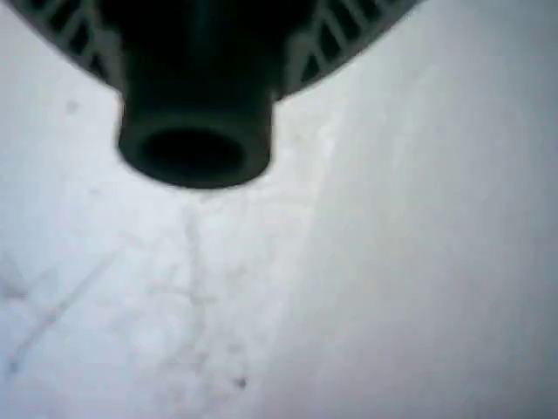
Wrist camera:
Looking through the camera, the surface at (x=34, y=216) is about 217 mm away.
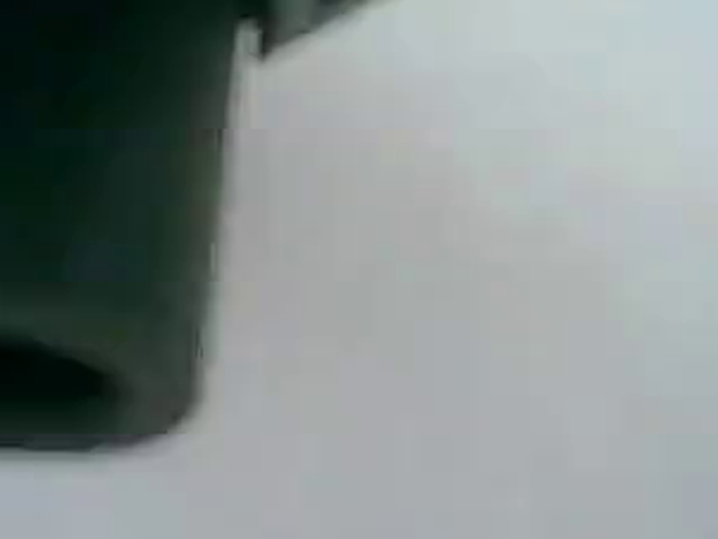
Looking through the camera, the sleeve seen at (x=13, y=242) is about 66 mm away.
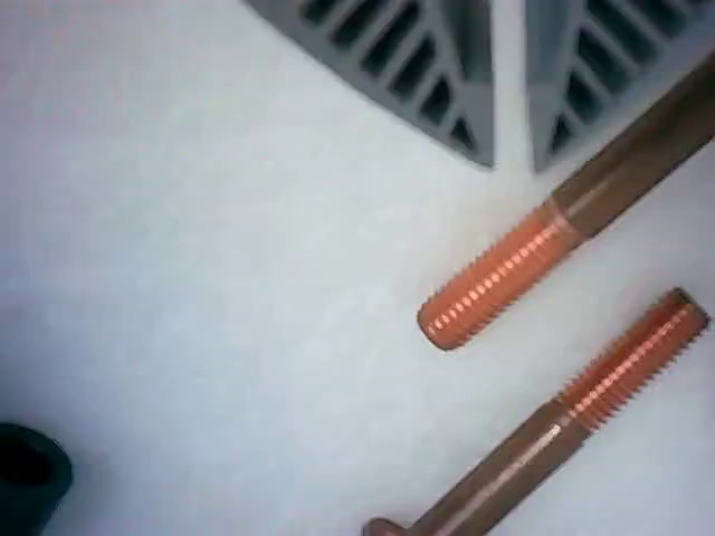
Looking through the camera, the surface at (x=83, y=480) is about 172 mm away.
